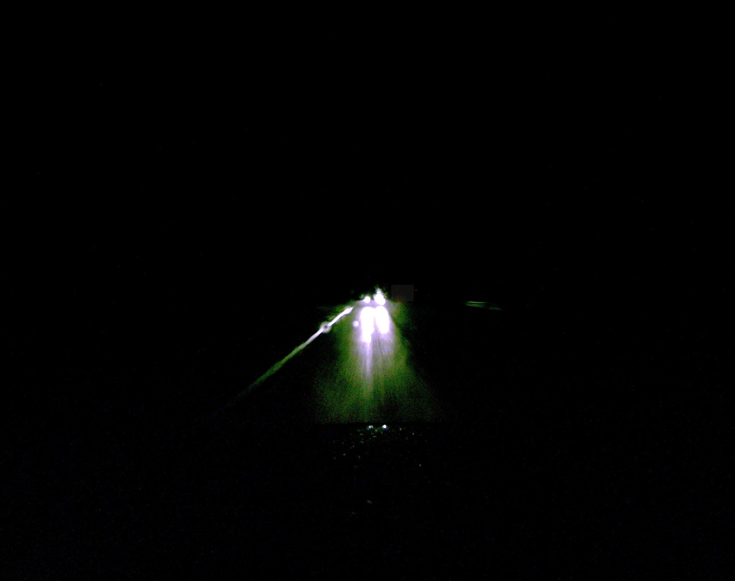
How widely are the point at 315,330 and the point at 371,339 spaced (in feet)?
8.11

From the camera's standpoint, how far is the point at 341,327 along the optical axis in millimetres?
12181

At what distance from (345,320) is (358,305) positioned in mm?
15246

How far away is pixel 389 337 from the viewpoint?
9.44 metres

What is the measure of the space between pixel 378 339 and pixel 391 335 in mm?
756

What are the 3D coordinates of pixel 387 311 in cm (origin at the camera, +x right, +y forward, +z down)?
(152, 2076, 147)

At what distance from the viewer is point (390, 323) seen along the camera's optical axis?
43.8 feet

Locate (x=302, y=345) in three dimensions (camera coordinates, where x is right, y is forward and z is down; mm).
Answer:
(-1999, 7718, 1561)

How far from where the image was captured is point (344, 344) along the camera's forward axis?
8332 mm

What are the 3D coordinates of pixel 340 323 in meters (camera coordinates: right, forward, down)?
(-1.50, 13.80, 1.60)

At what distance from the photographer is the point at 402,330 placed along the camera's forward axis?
10.7 meters

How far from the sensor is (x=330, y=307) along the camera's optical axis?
21.7 m

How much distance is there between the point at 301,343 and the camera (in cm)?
778

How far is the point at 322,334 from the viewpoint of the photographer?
10.2 m

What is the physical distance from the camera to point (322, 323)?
40.8 feet

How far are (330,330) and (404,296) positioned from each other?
30039mm
